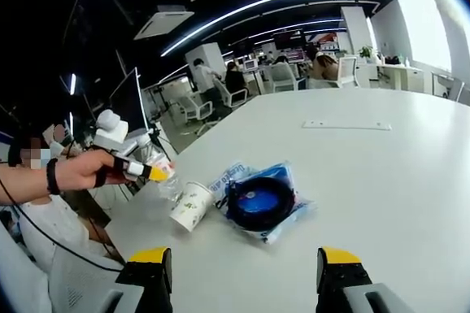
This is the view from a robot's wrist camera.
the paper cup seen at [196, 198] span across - 5.3 cm.
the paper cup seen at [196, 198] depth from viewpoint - 29.6 cm.
